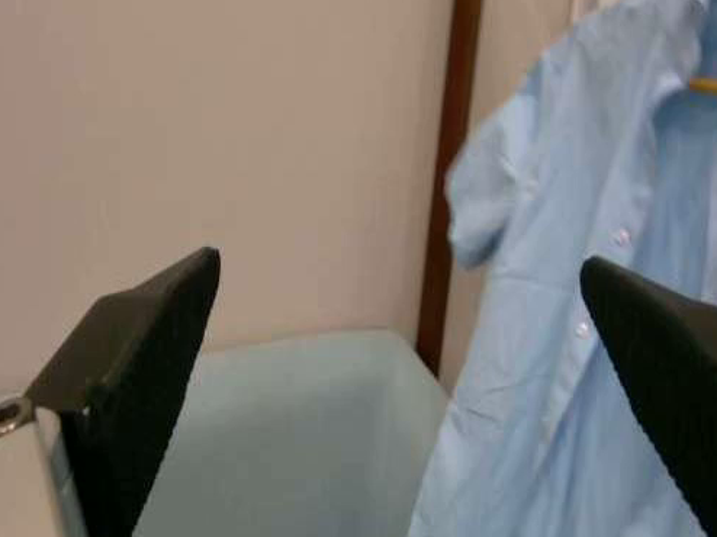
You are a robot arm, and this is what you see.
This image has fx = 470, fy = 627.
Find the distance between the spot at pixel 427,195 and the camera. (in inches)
Looks like 35.2 in.
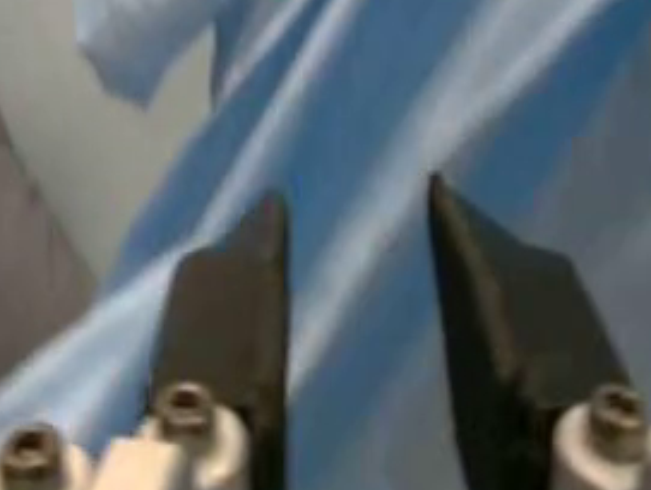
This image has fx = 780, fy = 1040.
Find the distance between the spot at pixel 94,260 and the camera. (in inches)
Looks like 34.2 in.
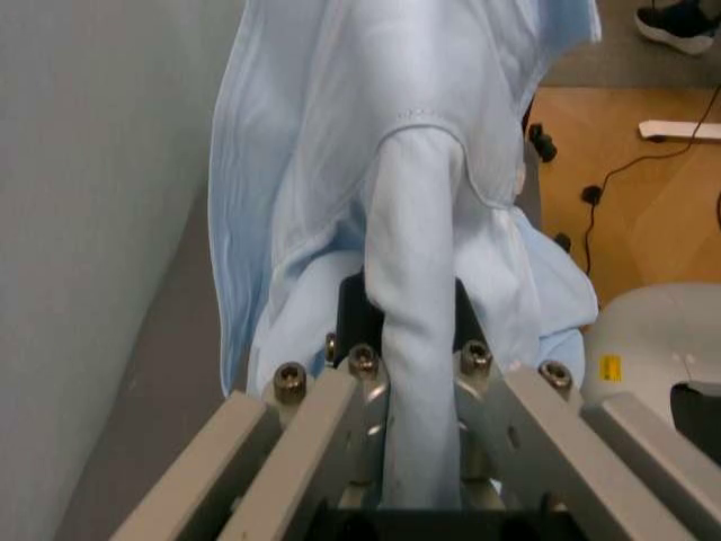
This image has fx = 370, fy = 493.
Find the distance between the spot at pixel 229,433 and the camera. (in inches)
Looks like 2.8 in.
